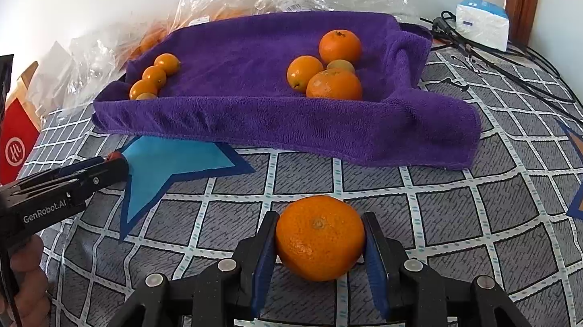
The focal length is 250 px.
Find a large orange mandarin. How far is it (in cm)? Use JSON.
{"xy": [318, 232], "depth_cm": 9.5}
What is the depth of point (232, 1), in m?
0.356
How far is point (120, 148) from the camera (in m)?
0.187
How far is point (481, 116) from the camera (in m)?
0.167
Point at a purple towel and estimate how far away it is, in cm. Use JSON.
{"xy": [247, 53], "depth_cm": 28.1}
